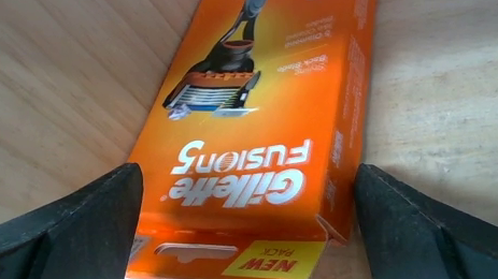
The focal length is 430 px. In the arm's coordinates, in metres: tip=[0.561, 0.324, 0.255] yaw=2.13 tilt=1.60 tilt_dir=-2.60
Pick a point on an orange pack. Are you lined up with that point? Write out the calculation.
Orange pack: at (246, 151)
Going straight down, the gripper lands at: (247, 174)
Offset right in the image ≈ -0.001 m
Offset up in the image ≈ 0.010 m
Image right, in the arm's axes = (cos(yaw), sin(yaw)) = (cos(2.13), sin(2.13)) = (-0.531, 0.848)
Image up, in the arm's axes = (-sin(yaw), cos(yaw)) = (-0.848, -0.531)
Move = offset right · image right + offset up · image up = -0.001 · (-0.531, 0.848) + 0.010 · (-0.848, -0.531) = (-0.008, -0.006) m
New position = tip + move = (0.561, 0.324) + (-0.008, -0.006) = (0.553, 0.318) m
Length of the move = √((-0.008)² + (-0.006)²) = 0.010 m
Lined up (within 0.02 m)? 0.010 < 0.02, so yes
